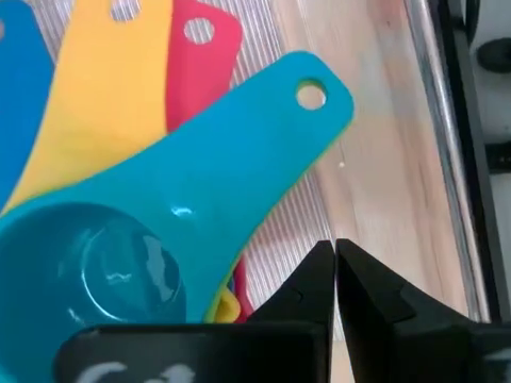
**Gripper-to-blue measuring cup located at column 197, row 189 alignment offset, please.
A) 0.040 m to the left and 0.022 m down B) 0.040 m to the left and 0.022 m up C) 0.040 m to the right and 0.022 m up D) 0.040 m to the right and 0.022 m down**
B)

